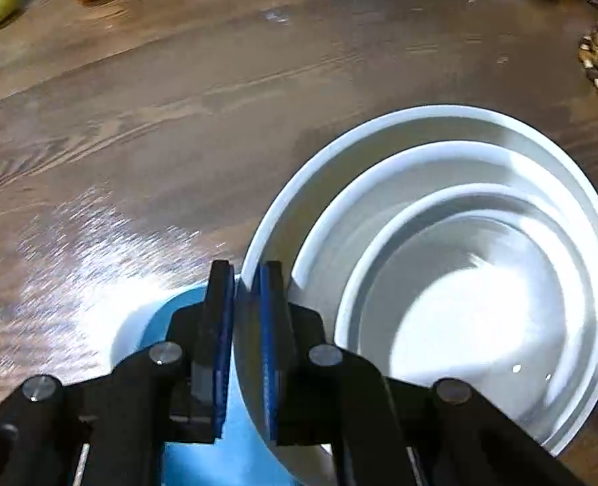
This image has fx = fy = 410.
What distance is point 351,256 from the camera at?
From where the picture was taken, point 351,256 is about 0.128 m away.
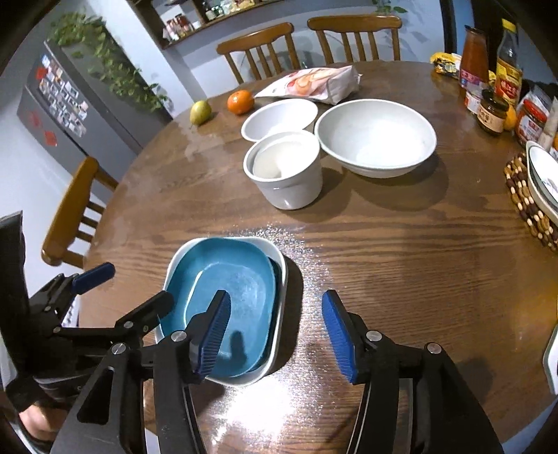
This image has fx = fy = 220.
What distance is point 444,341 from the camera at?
From where the picture was taken, point 444,341 is about 0.133 m away.
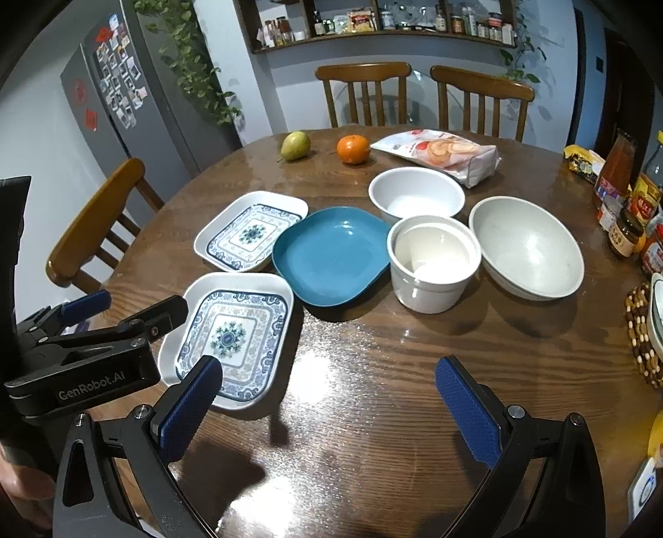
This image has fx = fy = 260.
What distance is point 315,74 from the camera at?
From where the picture was taken, point 315,74 is about 0.892 m away.
